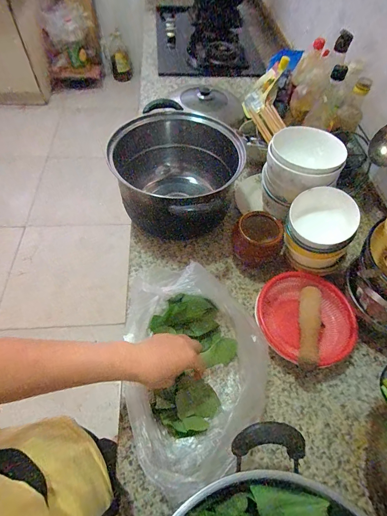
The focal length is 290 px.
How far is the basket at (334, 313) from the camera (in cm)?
54.6
